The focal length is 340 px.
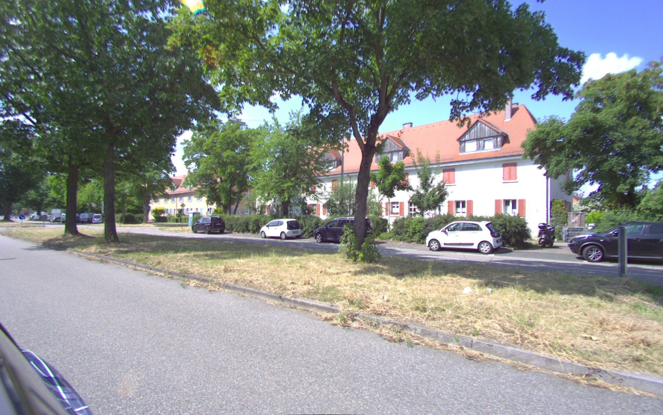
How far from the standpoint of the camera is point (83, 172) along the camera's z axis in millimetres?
21200

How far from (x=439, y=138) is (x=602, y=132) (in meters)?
19.3

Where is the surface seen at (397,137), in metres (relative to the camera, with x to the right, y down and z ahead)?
(8.04, -7.48, 38.72)

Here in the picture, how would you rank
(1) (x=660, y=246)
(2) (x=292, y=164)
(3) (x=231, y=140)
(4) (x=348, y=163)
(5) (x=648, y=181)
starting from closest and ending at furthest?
(1) (x=660, y=246), (5) (x=648, y=181), (2) (x=292, y=164), (3) (x=231, y=140), (4) (x=348, y=163)

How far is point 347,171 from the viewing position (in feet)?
130

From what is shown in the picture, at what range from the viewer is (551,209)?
25.3m

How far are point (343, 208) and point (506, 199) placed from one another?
514 inches

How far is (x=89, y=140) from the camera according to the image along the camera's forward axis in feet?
42.9

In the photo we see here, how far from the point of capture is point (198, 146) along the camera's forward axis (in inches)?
1619

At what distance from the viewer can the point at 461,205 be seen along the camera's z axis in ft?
99.4

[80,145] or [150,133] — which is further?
[150,133]

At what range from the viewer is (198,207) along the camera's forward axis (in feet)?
225

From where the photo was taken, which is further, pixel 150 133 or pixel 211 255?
pixel 150 133

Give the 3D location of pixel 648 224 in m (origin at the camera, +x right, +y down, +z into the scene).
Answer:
(11.81, 0.64, 12.62)

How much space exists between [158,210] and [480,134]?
7157cm

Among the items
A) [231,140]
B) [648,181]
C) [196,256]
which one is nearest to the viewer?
[196,256]

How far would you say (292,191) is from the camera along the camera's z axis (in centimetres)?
2773

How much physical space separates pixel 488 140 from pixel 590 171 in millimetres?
10415

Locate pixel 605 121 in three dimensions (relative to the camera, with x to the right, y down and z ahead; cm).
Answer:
(1245, -367, 1537)

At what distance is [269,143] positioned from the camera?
91.6 feet

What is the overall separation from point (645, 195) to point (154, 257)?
21.3 m

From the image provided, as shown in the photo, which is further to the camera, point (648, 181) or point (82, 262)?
point (648, 181)

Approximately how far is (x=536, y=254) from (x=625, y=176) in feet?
16.2
